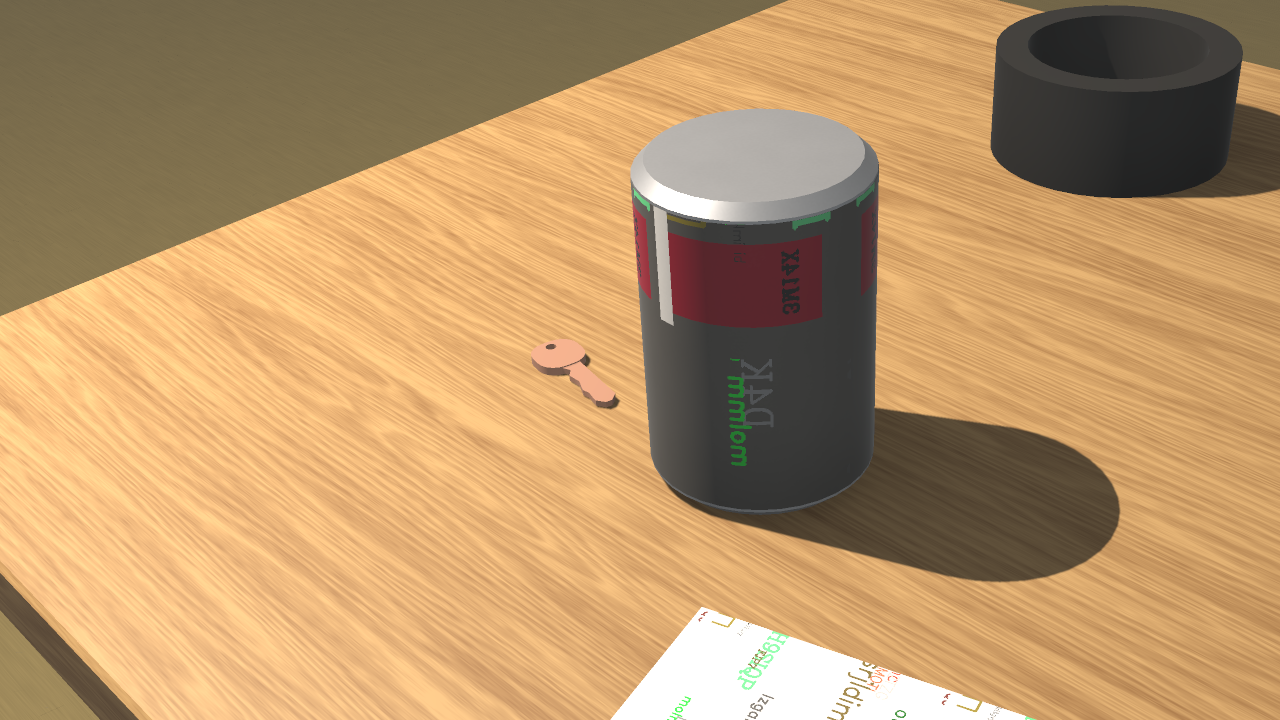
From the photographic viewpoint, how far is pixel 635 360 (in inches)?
22.93

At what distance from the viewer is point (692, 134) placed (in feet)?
1.58

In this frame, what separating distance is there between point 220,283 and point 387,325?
87 mm

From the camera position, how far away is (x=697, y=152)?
0.47 metres

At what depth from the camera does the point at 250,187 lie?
2.28 m

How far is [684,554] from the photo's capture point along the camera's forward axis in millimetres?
485

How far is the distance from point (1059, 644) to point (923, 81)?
41.2 centimetres

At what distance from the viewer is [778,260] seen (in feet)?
1.47

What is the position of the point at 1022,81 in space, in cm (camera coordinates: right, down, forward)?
(16.2, -11.8, 66.9)

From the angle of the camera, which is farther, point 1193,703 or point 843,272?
point 843,272

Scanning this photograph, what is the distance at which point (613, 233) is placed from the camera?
0.67 metres

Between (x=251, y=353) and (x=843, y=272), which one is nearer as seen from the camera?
(x=843, y=272)

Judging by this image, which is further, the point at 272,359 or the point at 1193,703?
the point at 272,359

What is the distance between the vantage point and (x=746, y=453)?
48.2cm

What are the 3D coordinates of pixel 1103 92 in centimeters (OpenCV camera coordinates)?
(19.0, -11.0, 64.6)

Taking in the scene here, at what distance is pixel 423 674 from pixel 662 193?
0.15 m

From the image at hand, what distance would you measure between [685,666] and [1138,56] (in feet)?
1.42
